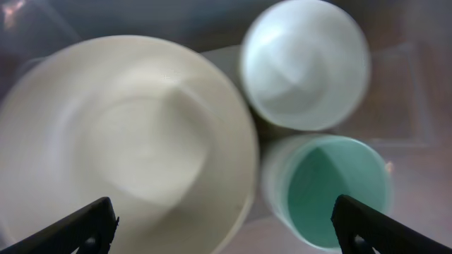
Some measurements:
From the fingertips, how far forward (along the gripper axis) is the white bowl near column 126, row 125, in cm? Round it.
Roughly 13 cm ahead of the tips.
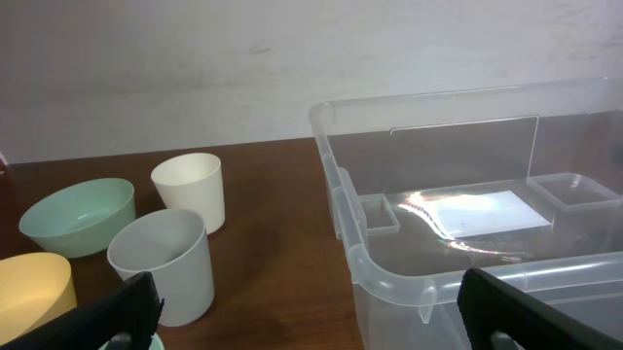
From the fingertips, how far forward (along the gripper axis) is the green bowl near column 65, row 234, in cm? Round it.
Roughly 20 cm ahead of the tips.
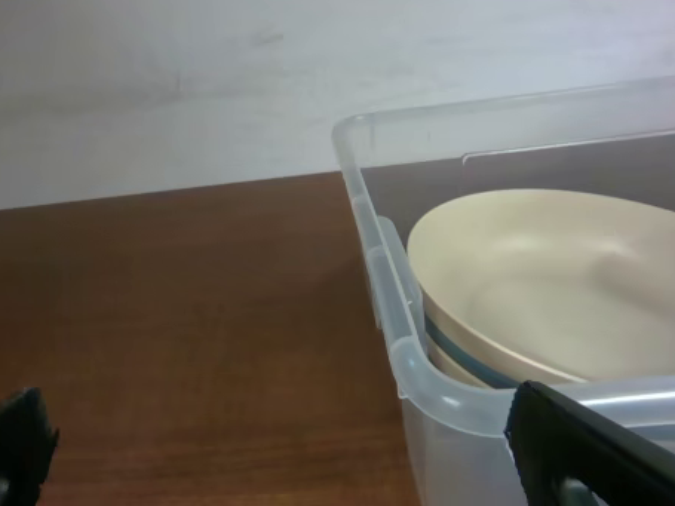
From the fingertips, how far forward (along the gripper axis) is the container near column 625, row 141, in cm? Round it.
Roughly 29 cm ahead of the tips.
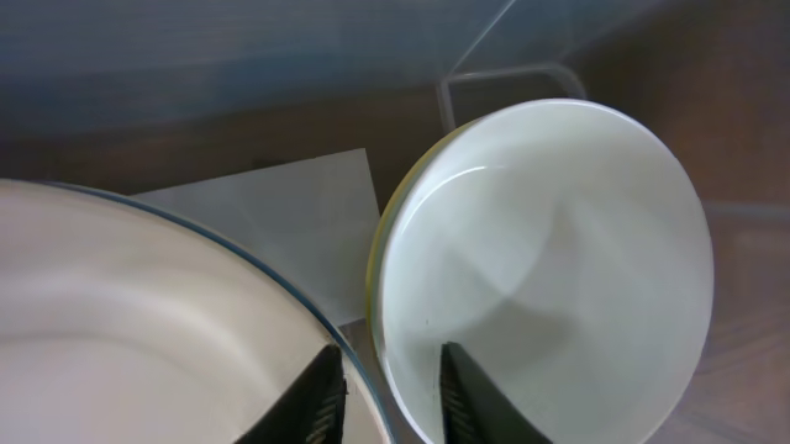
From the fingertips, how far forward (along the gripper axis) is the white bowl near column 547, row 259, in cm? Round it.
Roughly 8 cm ahead of the tips.
